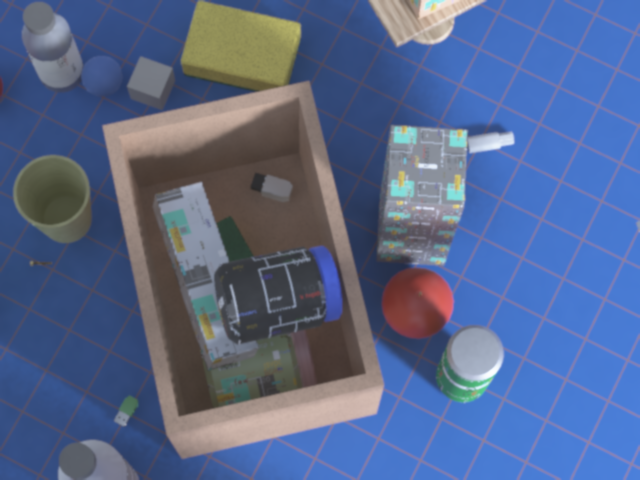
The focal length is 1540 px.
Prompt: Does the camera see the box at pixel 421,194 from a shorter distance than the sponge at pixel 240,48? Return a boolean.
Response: True

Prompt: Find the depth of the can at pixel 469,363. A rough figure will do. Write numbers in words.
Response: One hundred forty-three centimetres.

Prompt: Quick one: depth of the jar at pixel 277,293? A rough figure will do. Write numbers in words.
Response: One hundred thirty-eight centimetres.

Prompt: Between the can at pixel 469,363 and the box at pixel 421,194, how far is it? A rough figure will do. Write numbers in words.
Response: Seventeen centimetres.

